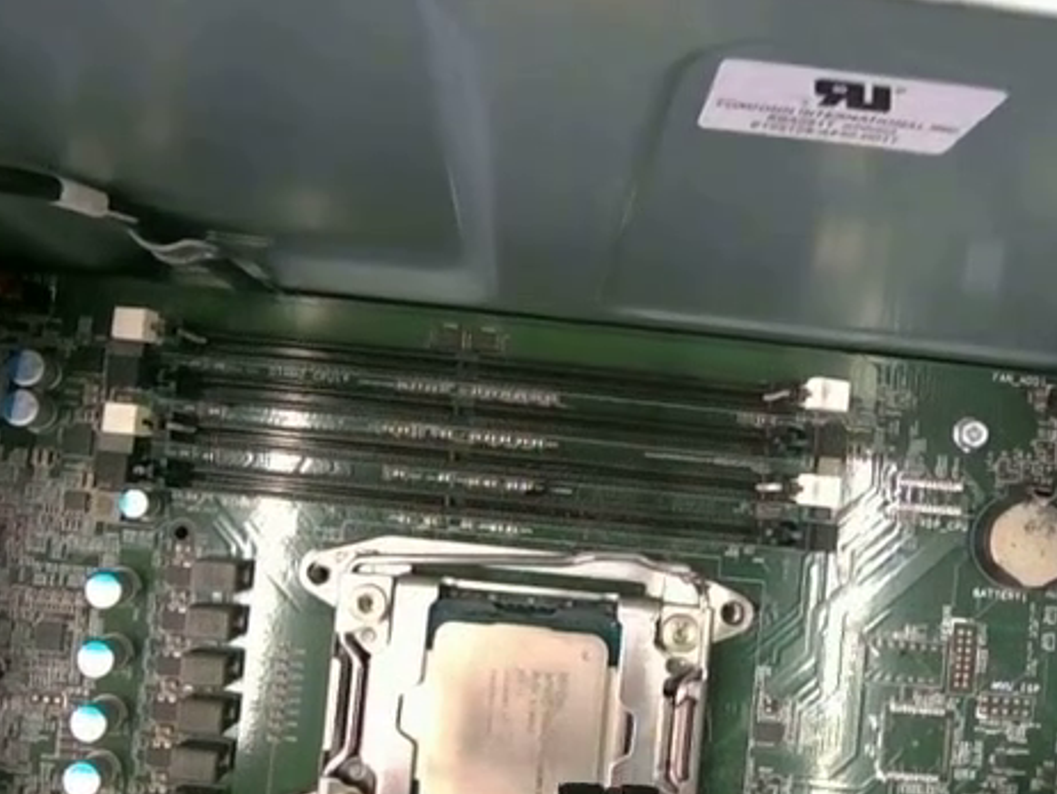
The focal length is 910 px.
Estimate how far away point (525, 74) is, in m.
0.10
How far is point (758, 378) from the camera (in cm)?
20.7
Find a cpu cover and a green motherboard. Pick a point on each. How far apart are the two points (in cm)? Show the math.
Cpu cover: pixel (506, 584), depth ≈ 20.0 cm
Green motherboard: pixel (897, 671), depth ≈ 20.8 cm
Difference in the image plane ≈ 9.2 cm
Depth difference = 20.8 - 20.0 = 0.8 cm
Distance = √(difference in the image plane² + depth difference²) = √(9.2² + 0.8²) = 9.2 cm
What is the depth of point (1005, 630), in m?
0.21
